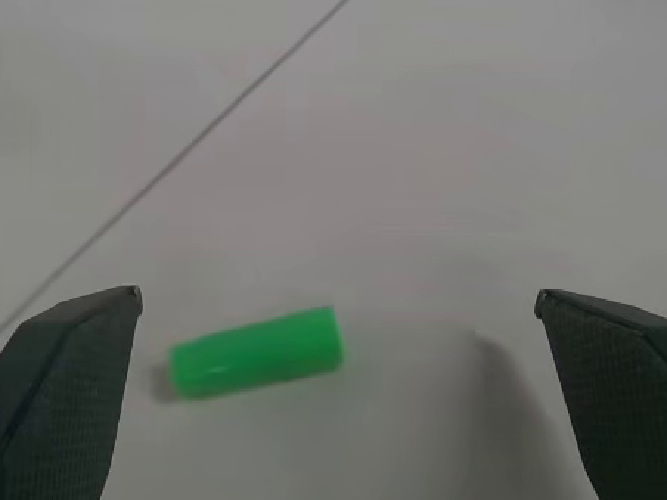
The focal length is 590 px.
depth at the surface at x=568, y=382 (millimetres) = 91
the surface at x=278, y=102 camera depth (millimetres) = 161
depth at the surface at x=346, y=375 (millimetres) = 106
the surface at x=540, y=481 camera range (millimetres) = 93
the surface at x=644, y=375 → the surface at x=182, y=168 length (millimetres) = 113
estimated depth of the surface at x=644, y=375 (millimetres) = 74
